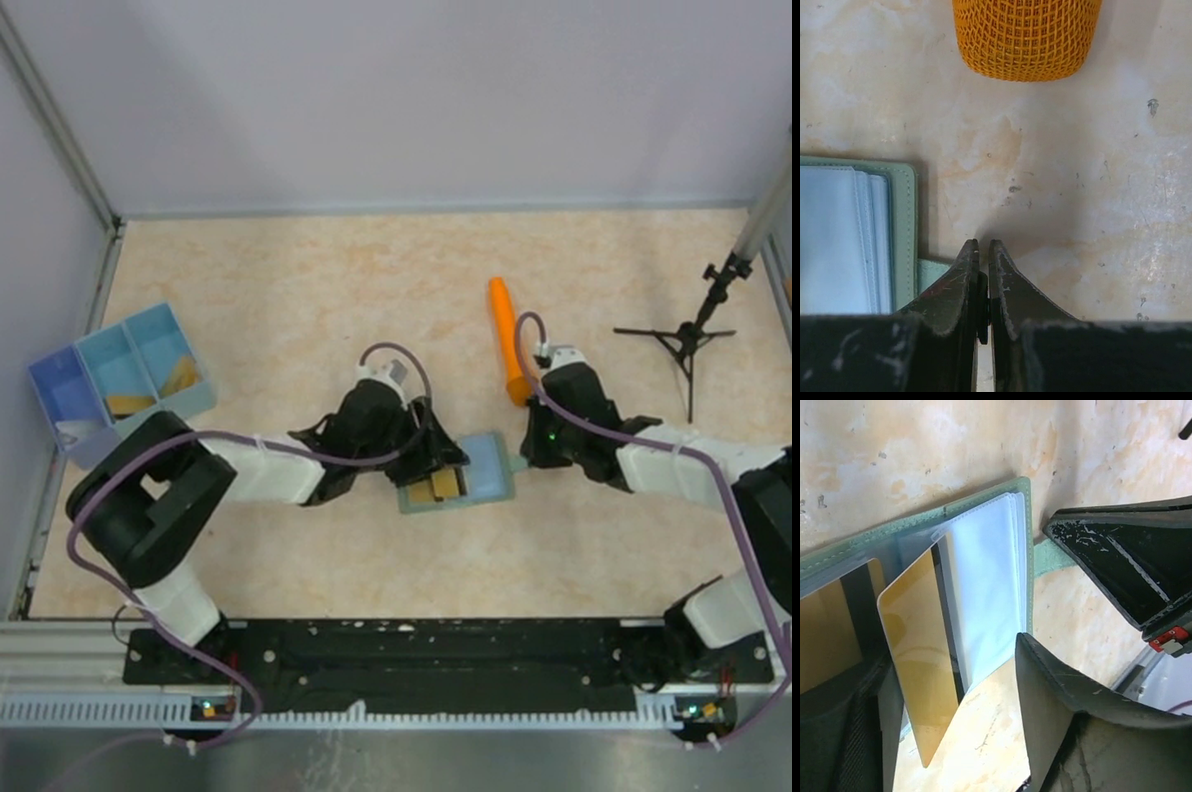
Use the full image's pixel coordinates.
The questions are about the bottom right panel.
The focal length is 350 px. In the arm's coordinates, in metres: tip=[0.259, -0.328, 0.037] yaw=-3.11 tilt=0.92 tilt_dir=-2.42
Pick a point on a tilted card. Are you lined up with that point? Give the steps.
Tilted card: pixel (923, 653)
Spot straight below the gripper: (944, 635)
Error right in the picture: about -0.015 m
Error up in the picture: about -0.003 m
Picture right, in the arm's axes = (cos(yaw), sin(yaw)) = (cos(-3.11), sin(-3.11)) = (-1.000, -0.032)
Picture up, in the arm's axes = (-sin(yaw), cos(yaw)) = (0.032, -1.000)
Move = error right * picture right + error up * picture up = -0.015 * (-1.000, -0.032) + (-0.003) * (0.032, -1.000) = (0.015, 0.003) m
Target = tip + move = (0.259, -0.328) + (0.015, 0.003) = (0.274, -0.325) m
Length of the move = sqrt(0.015^2 + 0.003^2) = 0.015 m
Lined up (within 0.02 m)? 0.015 < 0.02, so yes
